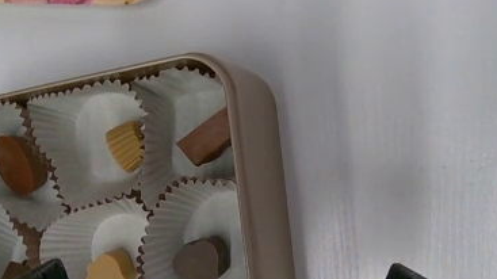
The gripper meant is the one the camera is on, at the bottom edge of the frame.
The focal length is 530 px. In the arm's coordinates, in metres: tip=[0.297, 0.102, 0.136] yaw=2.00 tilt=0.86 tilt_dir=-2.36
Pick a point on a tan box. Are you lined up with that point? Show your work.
Tan box: at (264, 228)
Where the gripper would land if lowered straight down: (322, 229)
Error right in the picture ~ -0.018 m
Error up in the picture ~ 0.004 m
Picture right, in the arm's axes = (cos(yaw), sin(yaw)) = (cos(2.00), sin(2.00)) = (-0.416, 0.909)
Picture up, in the arm's axes = (-sin(yaw), cos(yaw)) = (-0.909, -0.416)
Move = error right * picture right + error up * picture up = -0.018 * (-0.416, 0.909) + 0.004 * (-0.909, -0.416) = (0.004, -0.018) m
Goal = tip + move = (0.297, 0.102) + (0.004, -0.018) = (0.301, 0.084) m
Length of the move = sqrt(0.004**2 + (-0.018)**2) = 0.018 m
Lined up (within 0.02 m)? 0.018 < 0.02, so yes
